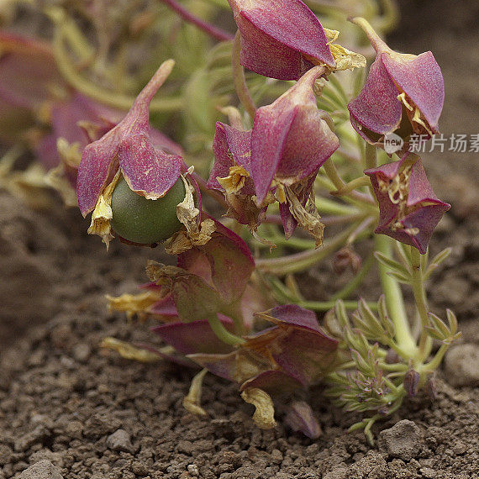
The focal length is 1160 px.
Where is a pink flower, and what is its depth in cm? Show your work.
Position in the image: (292, 152)
Edges: (287, 236), (311, 68)
Size in pixels = √((311 - 287)² + (236 - 68)²) = 170 px
Real size ≈ 2.3 cm
Depth = focal length · real size / size in pixels = 1160 · 2.3 / 170 = 15.7 cm
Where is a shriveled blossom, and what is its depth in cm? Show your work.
Position in the image: (127, 160)
Edges: (93, 223), (172, 62)
Size in pixels = √((172 - 93)² + (223 - 62)²) = 179 px
Real size ≈ 2.6 cm
Depth = focal length · real size / size in pixels = 1160 · 2.6 / 179 = 16.8 cm
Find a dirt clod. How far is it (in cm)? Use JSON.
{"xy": [476, 363], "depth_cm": 19.3}
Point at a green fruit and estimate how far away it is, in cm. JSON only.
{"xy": [145, 213], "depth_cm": 16.2}
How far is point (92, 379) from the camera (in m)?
0.199
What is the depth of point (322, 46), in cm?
16.3
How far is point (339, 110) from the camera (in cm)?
18.3
